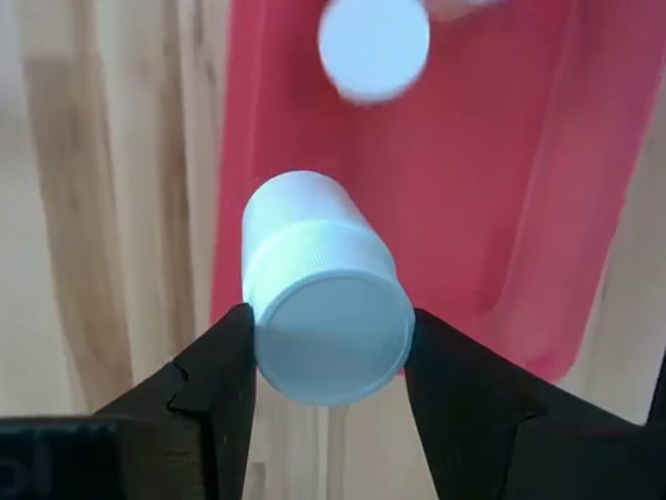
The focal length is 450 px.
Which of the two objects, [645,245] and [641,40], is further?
[645,245]

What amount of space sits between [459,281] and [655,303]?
0.443 feet

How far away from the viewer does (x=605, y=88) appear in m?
0.275

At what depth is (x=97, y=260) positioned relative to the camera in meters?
0.270

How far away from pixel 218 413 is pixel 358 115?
22.6 cm

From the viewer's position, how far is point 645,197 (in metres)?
0.295

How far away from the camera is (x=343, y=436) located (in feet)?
1.056

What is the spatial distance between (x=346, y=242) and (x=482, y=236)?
208mm

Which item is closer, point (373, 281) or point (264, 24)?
point (373, 281)

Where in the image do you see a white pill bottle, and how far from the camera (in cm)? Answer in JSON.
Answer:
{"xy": [321, 297], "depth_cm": 9.4}

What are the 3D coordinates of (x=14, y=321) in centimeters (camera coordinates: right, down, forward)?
(-20.8, 4.7, 27.4)

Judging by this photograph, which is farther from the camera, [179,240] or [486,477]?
[179,240]

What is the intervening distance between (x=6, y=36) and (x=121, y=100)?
0.226ft

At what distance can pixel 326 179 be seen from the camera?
0.153 metres

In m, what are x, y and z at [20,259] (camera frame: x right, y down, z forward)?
(-0.196, 0.006, 0.264)

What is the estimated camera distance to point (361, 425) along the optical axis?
0.321m

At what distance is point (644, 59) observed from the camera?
27.1 cm

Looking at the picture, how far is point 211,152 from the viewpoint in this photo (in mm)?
261
